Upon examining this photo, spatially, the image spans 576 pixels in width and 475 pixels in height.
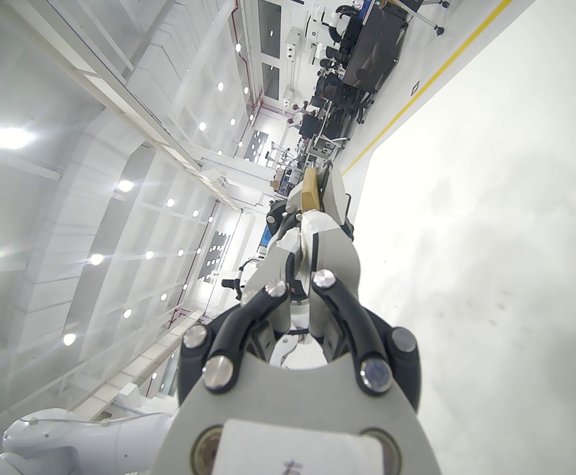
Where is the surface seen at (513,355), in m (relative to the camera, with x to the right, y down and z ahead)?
(0.182, 0.111, 0.170)

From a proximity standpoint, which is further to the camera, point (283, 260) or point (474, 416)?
point (474, 416)

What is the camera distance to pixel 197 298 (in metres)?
7.172

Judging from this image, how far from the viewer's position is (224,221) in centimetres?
739.5

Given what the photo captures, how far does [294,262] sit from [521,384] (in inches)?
8.25

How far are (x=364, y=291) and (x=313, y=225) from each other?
0.390 m

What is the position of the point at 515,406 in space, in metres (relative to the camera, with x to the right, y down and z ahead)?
(0.173, 0.146, 0.154)

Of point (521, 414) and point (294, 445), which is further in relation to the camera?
point (521, 414)

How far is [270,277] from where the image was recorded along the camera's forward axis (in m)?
0.114

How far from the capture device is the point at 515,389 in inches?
6.22

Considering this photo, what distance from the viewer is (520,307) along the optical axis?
17.8 cm

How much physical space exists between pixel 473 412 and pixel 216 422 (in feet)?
0.824

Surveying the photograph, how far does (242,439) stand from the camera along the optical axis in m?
0.055

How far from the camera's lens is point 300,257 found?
0.139 metres

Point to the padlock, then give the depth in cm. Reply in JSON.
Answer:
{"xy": [310, 191], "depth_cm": 19.9}

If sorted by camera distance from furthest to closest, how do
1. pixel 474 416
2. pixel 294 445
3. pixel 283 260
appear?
pixel 474 416
pixel 283 260
pixel 294 445

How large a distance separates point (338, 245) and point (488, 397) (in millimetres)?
210

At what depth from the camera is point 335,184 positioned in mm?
204
